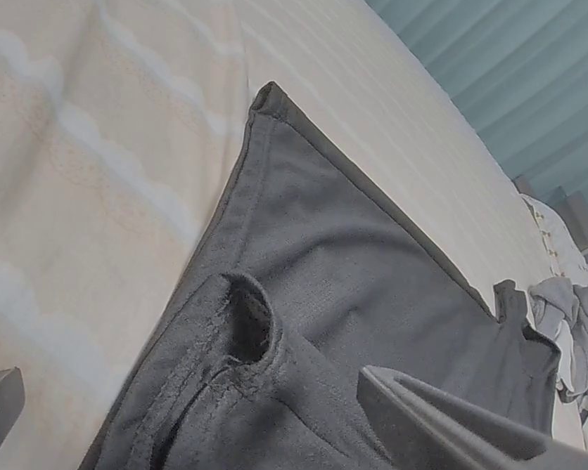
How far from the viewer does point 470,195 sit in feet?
2.088

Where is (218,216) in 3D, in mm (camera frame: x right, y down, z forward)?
(-34, -8, 164)

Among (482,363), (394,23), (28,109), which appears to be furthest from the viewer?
(394,23)

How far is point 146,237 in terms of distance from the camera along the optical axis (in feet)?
0.462

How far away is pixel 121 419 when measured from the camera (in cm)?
10.2

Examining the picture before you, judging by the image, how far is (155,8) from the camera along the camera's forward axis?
0.214 m

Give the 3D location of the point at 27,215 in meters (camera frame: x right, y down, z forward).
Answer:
(-0.092, -0.005, 0.105)

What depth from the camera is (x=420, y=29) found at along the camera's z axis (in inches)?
54.72

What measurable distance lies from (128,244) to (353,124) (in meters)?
0.282

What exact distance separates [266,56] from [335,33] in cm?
29.3

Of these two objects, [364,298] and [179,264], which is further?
[364,298]

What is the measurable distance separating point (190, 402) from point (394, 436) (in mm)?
71

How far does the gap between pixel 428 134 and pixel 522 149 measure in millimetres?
1363

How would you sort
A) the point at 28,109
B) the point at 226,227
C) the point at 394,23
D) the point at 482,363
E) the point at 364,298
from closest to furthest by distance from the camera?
1. the point at 28,109
2. the point at 226,227
3. the point at 364,298
4. the point at 482,363
5. the point at 394,23

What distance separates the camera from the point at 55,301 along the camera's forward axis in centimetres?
10.3

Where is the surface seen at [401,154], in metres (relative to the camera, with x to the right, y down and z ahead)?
(0.127, -0.090, 0.428)

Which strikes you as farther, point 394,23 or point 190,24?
point 394,23

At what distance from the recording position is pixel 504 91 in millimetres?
1482

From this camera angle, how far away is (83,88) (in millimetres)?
144

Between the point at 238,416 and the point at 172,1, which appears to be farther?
the point at 172,1

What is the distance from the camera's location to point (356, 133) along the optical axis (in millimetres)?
356

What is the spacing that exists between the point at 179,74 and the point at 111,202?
108mm
